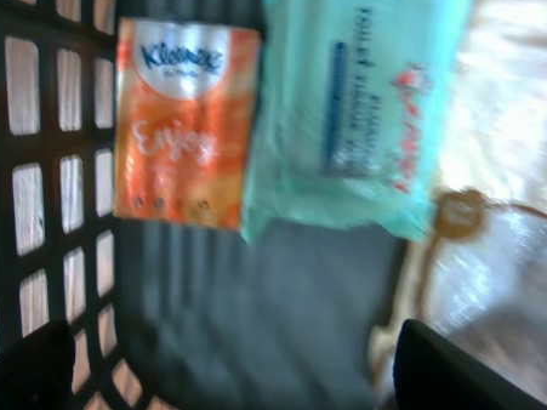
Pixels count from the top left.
Question: In a left-right flipped copy of this picture, which side would the soft light-green plastic pack at pixel (364,38) be on relative to the orange Kleenex pack at pixel (186,62), left or right?
Answer: left

Question: If the arm on the image's right takes whichever of the two is further right, which does it take, the soft light-green plastic pack at pixel (364,38) or the orange Kleenex pack at pixel (186,62)?
Answer: the soft light-green plastic pack

